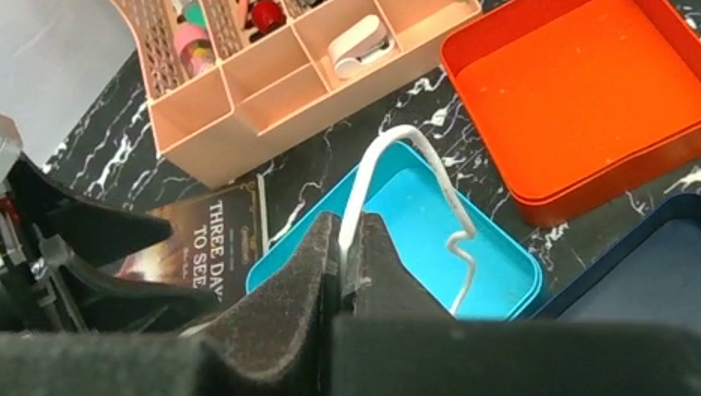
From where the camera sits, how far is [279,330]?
0.082m

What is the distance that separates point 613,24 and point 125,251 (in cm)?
45.4

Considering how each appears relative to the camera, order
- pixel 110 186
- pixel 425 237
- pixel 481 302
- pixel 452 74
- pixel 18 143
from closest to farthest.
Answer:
pixel 18 143, pixel 481 302, pixel 425 237, pixel 452 74, pixel 110 186

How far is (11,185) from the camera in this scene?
39.7cm

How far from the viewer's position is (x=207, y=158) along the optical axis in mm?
632

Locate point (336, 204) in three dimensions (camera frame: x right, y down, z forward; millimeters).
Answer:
(-11, 5, 567)

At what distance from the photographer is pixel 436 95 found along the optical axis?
2.031 feet

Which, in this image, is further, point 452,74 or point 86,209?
point 452,74

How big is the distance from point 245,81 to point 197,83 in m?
0.046

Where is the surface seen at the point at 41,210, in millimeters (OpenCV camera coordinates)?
(-196, 7, 423)

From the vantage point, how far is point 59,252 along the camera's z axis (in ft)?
1.099

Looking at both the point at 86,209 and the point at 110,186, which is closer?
the point at 86,209

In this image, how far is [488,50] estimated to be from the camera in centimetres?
60.2

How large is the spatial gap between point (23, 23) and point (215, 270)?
0.384 metres

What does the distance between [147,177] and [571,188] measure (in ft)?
1.497

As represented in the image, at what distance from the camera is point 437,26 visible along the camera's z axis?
630 millimetres

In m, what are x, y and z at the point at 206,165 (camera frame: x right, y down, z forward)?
(-0.140, -0.032, 0.643)

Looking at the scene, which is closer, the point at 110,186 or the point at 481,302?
the point at 481,302

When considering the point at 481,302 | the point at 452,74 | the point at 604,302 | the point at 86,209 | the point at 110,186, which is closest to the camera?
the point at 86,209

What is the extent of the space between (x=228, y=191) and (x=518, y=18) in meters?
0.327

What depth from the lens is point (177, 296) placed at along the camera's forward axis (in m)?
0.396

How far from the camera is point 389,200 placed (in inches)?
23.33

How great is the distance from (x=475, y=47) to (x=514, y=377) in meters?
0.589
